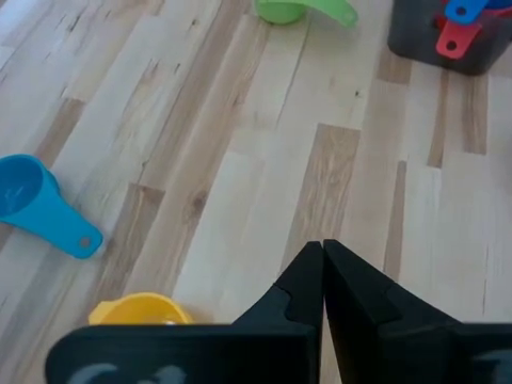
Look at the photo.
Operator: Give me the fingertip distance to the red cup at (454, 38). Report lengths in centimetres.
Robot: Approx. 35.1 centimeters.
